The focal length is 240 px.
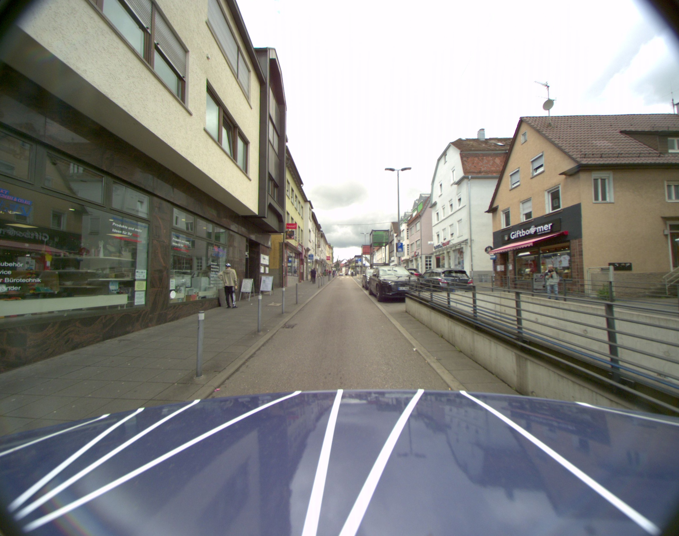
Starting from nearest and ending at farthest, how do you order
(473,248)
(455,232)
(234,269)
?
1. (234,269)
2. (473,248)
3. (455,232)

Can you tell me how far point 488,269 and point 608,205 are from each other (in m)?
11.4

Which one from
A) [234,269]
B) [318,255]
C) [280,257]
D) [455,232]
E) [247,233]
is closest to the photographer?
[234,269]

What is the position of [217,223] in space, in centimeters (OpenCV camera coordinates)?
(-461, -175, 886)

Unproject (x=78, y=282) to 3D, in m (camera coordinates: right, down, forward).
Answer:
(-6.18, 0.28, 5.63)

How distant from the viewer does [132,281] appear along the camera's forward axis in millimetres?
5484

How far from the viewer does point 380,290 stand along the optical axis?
10069mm

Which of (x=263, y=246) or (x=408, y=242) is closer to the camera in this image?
(x=263, y=246)

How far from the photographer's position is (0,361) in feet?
10.9

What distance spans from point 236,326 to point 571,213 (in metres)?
17.1

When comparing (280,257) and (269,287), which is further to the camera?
(280,257)

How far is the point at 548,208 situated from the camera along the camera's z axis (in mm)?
14336

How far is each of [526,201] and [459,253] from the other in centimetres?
1015

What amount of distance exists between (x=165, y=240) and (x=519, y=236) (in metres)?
19.9

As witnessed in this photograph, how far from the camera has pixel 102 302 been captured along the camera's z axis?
5.35 metres

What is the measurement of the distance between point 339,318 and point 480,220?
21.6 metres

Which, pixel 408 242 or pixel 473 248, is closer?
pixel 473 248

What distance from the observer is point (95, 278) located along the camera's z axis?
18.3 ft

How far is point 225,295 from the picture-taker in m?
8.84

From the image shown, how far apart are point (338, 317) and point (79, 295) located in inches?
264

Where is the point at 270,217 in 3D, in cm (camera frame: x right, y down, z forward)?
(-373, -285, 1269)

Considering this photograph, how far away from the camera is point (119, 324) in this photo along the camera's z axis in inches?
199

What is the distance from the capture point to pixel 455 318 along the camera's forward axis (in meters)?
4.52
